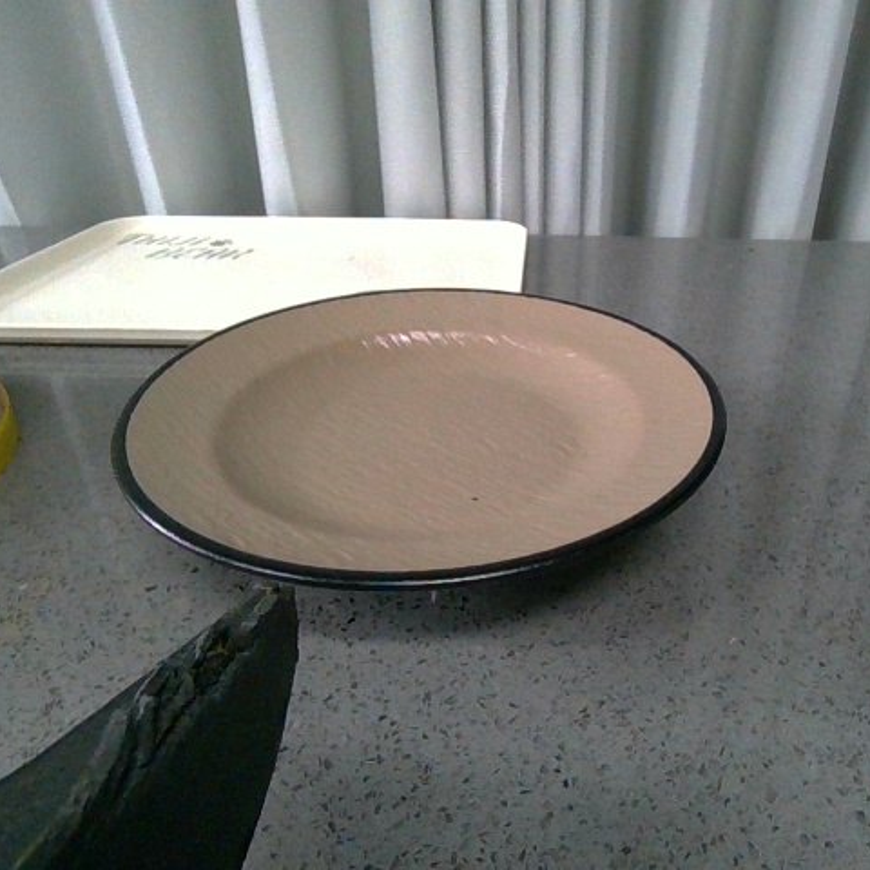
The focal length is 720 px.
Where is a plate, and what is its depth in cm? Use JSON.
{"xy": [403, 435], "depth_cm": 31.4}
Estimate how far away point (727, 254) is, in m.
0.637
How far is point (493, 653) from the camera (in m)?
0.229
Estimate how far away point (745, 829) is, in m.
0.180
